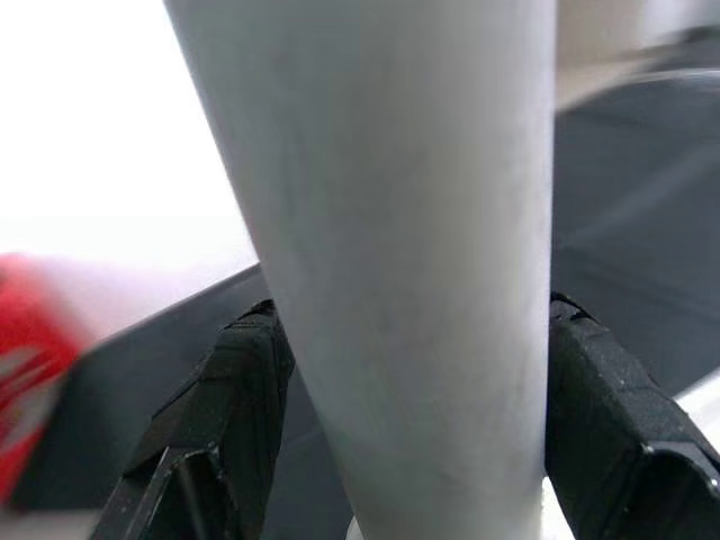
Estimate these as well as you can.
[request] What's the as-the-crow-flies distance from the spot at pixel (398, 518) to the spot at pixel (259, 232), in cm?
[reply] The distance is about 4.9 cm.
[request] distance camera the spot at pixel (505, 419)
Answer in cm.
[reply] 6.0 cm, roughly.
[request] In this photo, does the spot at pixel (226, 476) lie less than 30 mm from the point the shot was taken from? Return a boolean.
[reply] false
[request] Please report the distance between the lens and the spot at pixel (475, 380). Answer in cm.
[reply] I'd say 5.6 cm.
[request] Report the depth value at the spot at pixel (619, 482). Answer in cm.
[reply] Roughly 6.0 cm.
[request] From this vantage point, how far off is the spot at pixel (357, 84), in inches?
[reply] About 1.6 in.
